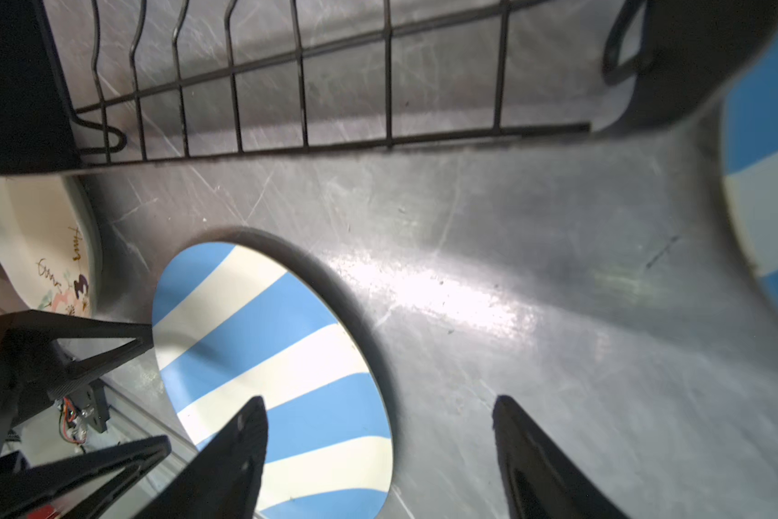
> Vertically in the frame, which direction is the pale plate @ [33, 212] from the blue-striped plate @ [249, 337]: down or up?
up
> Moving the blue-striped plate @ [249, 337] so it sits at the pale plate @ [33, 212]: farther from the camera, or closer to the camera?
farther
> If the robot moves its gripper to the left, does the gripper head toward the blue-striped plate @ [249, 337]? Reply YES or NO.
YES
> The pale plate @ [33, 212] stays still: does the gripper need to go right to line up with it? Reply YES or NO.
NO
